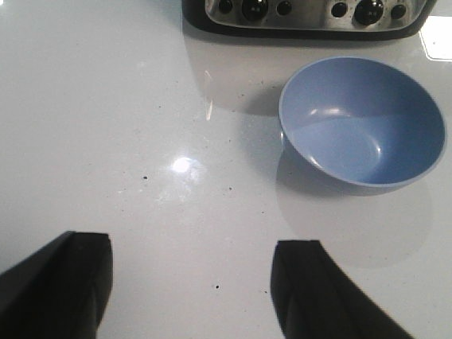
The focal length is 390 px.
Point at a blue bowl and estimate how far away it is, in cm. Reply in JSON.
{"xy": [360, 121], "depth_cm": 38.3}
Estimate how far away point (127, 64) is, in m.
0.433
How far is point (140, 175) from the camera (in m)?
0.361
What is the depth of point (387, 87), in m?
0.363
